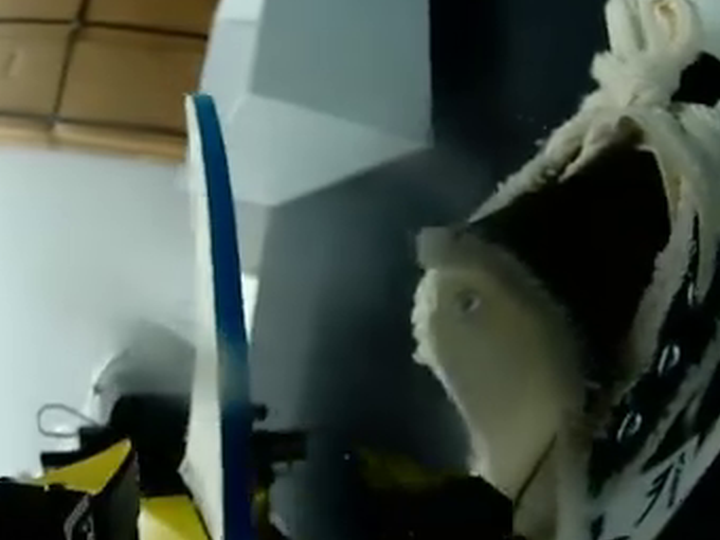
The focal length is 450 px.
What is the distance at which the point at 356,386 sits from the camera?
0.374 metres

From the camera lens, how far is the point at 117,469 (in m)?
0.089

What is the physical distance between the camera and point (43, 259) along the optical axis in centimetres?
117.0

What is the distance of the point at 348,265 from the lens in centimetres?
42.6

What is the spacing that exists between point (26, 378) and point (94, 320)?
0.324m

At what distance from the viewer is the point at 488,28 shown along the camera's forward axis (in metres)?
0.274

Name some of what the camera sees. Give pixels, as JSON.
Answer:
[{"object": "shoe", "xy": [623, 320]}]

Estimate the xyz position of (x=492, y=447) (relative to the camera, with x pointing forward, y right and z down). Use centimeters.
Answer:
(15.3, 5.2, 6.3)

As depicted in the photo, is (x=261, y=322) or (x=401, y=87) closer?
(x=401, y=87)

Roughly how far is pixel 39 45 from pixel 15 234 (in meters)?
0.633

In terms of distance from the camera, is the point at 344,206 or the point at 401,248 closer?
the point at 401,248

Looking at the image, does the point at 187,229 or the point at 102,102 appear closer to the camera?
the point at 102,102

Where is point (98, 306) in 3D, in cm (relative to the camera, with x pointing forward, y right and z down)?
(126.3, -82.9, 11.2)

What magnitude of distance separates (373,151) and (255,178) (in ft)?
0.624

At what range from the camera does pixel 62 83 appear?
1072mm

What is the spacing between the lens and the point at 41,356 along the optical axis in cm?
117.9

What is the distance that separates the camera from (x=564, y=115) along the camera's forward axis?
218mm

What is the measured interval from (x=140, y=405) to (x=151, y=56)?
1.340 meters
